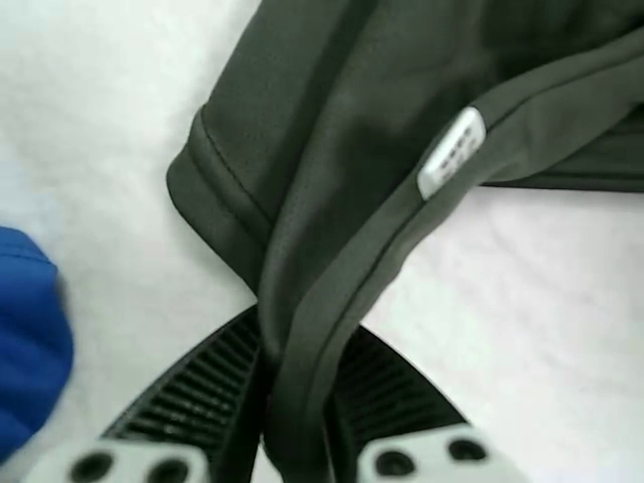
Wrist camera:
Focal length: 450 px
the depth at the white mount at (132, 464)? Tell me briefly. About 71 mm.
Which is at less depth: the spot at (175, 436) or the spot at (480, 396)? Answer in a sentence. That's the spot at (175, 436).
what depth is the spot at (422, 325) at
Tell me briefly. Somewhere near 134 mm.
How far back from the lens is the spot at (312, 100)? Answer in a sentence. It's roughly 121 mm from the lens.
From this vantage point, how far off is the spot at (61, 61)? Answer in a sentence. Its depth is about 137 mm.
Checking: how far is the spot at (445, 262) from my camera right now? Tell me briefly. Roughly 131 mm from the viewpoint.
